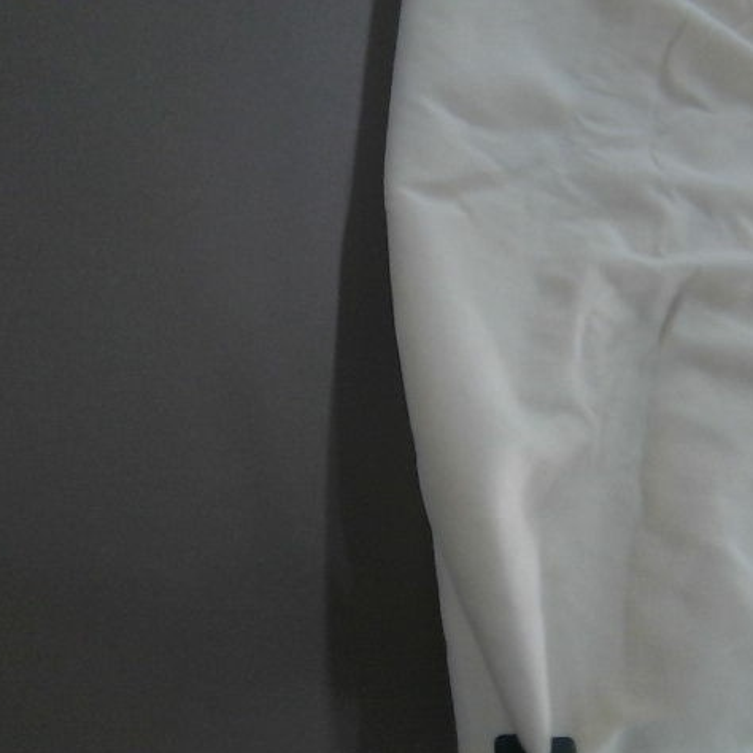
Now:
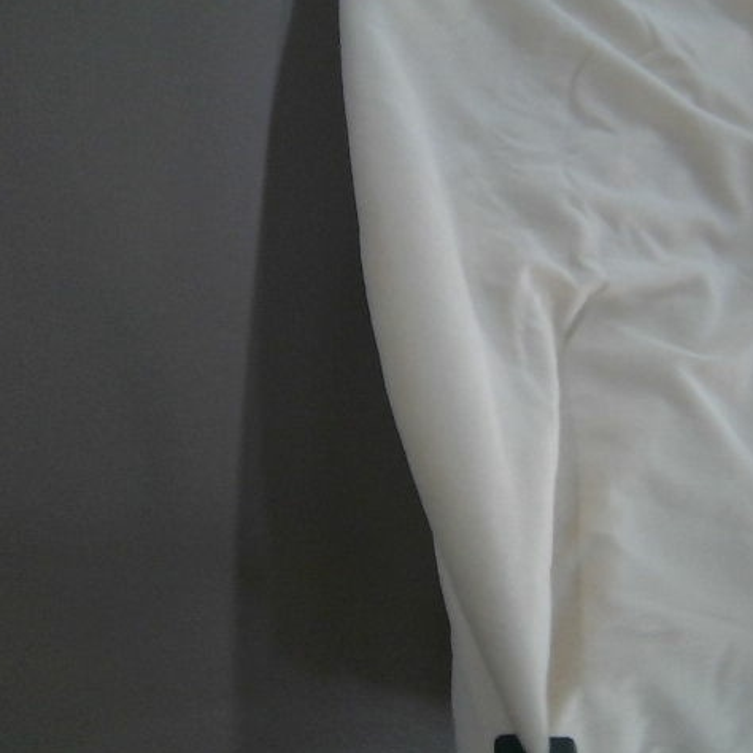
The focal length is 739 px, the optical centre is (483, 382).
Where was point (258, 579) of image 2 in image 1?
[337, 602]
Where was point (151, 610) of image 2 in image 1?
[223, 637]
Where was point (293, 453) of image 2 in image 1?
[373, 462]
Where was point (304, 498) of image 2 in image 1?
[385, 511]
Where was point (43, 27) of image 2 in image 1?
out of view
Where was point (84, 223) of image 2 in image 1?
[150, 208]
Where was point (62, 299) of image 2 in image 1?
[126, 291]
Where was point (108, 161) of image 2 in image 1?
[175, 140]
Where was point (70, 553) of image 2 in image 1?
[135, 574]
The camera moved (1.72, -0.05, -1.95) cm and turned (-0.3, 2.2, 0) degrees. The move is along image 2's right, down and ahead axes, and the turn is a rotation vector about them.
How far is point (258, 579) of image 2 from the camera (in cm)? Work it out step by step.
In image 1: (337, 602)
Lens distortion: small
Without the rotation = (337, 602) rotated by (0.3, -2.2, 0) degrees = (308, 600)
Parallax in x = 308 - 258 = 50 px
Pixels from centre = 308 - 483 = -175 px
Depth = (focal length · move right - pixels from centre · move ahead) / parallax = (739 · 1.72 - (-175) · (-1.95)) / 50 = (1271.08 - 341.25) / 50 = 929.83 / 50 = 18.6 cm
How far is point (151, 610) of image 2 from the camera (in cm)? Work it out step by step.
In image 1: (223, 637)
Lens distortion: small
Without the rotation = (223, 637) rotated by (0.3, -2.2, 0) degrees = (191, 636)
Parallax in x = 191 - 151 = 40 px
Pixels from centre = 191 - 483 = -292 px
Depth = (focal length · move right - pixels from centre · move ahead) / parallax = (739 · 1.72 - (-292) · (-1.95)) / 40 = (1271.08 - 569.4) / 40 = 701.68 / 40 = 17.5 cm
